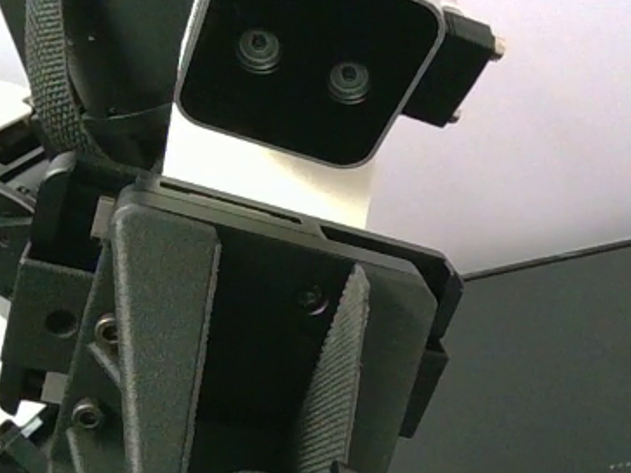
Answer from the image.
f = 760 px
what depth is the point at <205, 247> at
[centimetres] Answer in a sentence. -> The point at <205, 247> sits 14 cm from the camera.
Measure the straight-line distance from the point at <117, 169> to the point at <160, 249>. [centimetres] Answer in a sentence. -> distance from the point at <117, 169> to the point at <160, 249> is roughly 3 cm
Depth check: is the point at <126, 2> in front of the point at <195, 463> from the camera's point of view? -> no
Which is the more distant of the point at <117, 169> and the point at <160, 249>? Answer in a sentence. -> Between the point at <117, 169> and the point at <160, 249>, the more distant from the lens is the point at <117, 169>.
